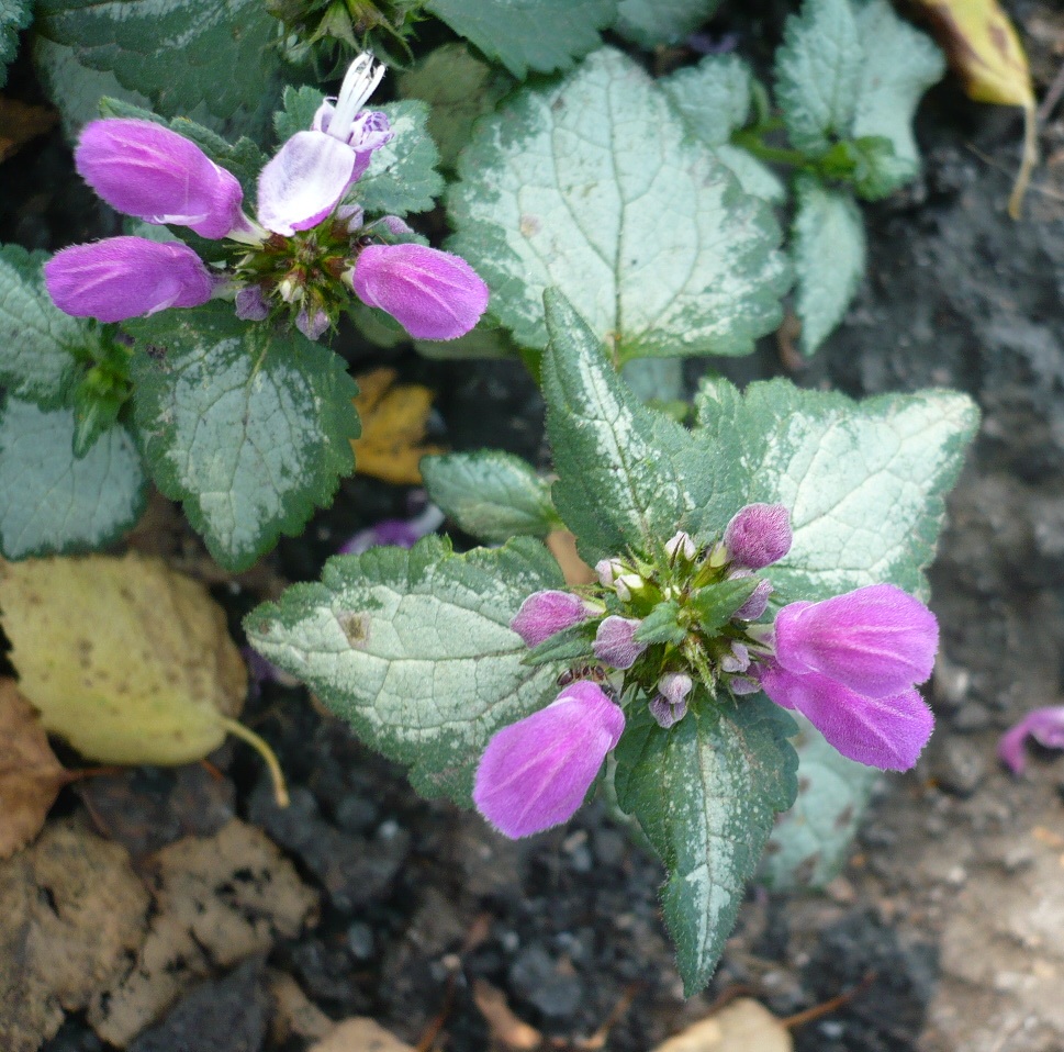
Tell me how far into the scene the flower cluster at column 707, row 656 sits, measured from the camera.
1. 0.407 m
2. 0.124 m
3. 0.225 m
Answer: 2
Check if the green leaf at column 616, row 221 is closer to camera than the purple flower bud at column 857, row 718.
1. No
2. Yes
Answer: 1
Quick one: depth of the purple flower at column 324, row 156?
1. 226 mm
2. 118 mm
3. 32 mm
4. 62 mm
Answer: 2
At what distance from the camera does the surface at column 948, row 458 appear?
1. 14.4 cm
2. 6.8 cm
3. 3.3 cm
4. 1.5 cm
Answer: 1
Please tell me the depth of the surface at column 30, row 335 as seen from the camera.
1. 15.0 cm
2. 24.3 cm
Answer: 1
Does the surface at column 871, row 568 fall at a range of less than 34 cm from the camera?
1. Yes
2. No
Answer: 1
